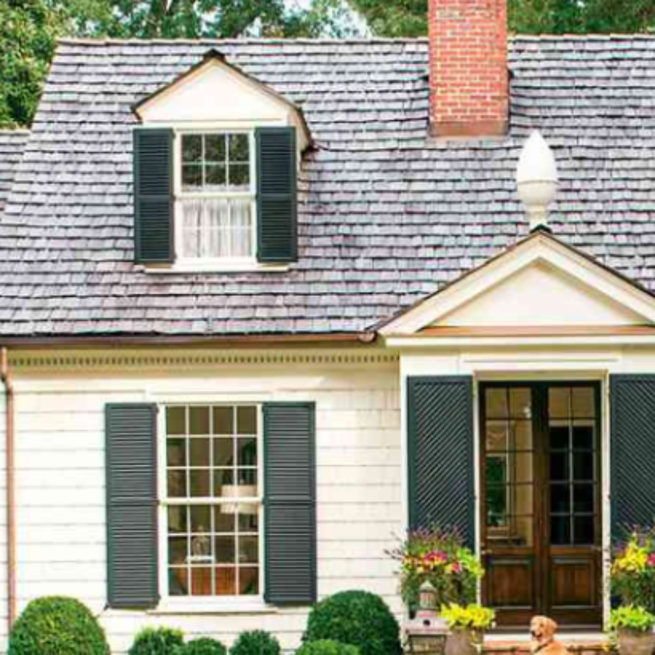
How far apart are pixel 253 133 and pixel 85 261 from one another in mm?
2186

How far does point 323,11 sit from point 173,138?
22581mm

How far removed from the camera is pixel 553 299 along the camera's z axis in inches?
879

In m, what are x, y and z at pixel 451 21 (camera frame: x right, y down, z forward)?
(1.36, -3.35, 24.83)

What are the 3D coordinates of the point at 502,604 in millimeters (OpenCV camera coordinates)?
(1780, 2819, 23095)

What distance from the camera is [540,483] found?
75.7ft

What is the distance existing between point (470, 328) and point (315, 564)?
2907 mm

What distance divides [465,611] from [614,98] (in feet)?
23.0

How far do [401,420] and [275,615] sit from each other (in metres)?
2.33

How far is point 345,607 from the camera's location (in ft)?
71.6

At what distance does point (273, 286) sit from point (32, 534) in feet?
11.4

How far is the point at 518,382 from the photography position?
75.6ft

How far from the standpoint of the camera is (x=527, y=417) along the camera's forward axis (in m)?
23.1

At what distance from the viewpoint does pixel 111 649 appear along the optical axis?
75.1ft

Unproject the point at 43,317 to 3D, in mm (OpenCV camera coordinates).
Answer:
(-2845, -106, 22980)

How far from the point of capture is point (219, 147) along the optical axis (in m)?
23.9

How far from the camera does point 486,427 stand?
23.2 m

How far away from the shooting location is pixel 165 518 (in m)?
23.0
